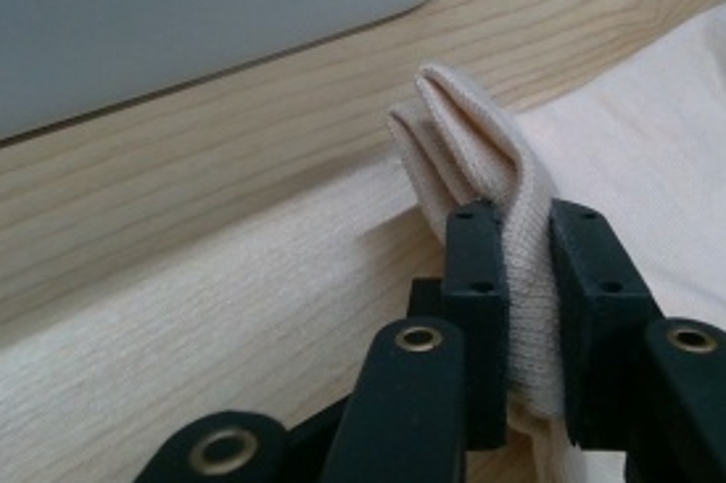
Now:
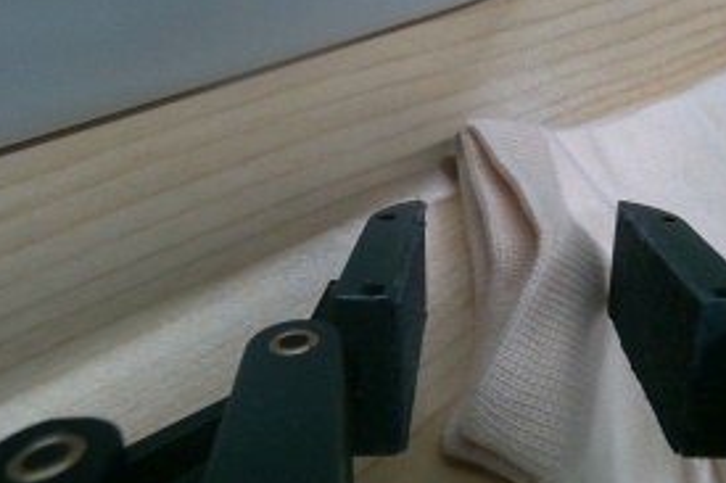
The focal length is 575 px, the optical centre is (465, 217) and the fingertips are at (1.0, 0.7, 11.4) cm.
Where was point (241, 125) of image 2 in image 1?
[205, 119]
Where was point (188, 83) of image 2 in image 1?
[157, 83]
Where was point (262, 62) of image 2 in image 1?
[221, 65]
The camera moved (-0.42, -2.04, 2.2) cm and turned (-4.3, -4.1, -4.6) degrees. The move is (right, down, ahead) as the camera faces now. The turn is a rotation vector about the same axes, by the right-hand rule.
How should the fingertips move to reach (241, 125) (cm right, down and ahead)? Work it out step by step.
Same point in image 1: (205, 119)
Lens distortion: small
Corrected for the turn = (205, 119) rotated by (4.3, 4.1, 4.6) degrees = (259, 59)
Disparity in y = 59 - 125 = -66 px
Pixels from centre = 59 - 217 = -158 px
Depth = (focal length × move down - pixels from centre × move ahead) / disparity = (575 × (-2.04) - (-158) × 2.2) / (-66) = (-1173 - (-347.6)) / (-66) = -825.4 / (-66) = 12.5 cm
Right of the camera = (x - centre x) × depth / focal length = (241 - 465) × 12.5 / 575 = -4.9 cm
Down from the camera = (y - centre y) × depth / focal length = (125 - 217) × 12.5 / 575 = -2.0 cm
From the fingertips = (right, down, depth) - fingertips = (-4.9, -2.0, 12.5) - (1.0, 0.7, 11.4) = (-5.9, -2.7, 1.1) cm
Would closing now pinch that exact spot? no
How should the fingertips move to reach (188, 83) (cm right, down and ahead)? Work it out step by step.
Same point in image 1: (157, 83)
Lens distortion: small
Corrected for the turn = (157, 83) rotated by (4.3, 4.1, 4.6) degrees = (215, 20)
Disparity in y = 20 - 83 = -63 px
Pixels from centre = 20 - 217 = -197 px
Depth = (focal length × move down - pixels from centre × move ahead) / disparity = (575 × (-2.04) - (-197) × 2.2) / (-63) = (-1173 - (-433.4)) / (-63) = -739.6 / (-63) = 11.7 cm
Right of the camera = (x - centre x) × depth / focal length = (188 - 465) × 11.7 / 575 = -5.6 cm
Down from the camera = (y - centre y) × depth / focal length = (83 - 217) × 11.7 / 575 = -2.7 cm
From the fingertips = (right, down, depth) - fingertips = (-5.6, -2.7, 11.7) - (1.0, 0.7, 11.4) = (-6.6, -3.4, 0.3) cm
Would closing now pinch that exact spot? no
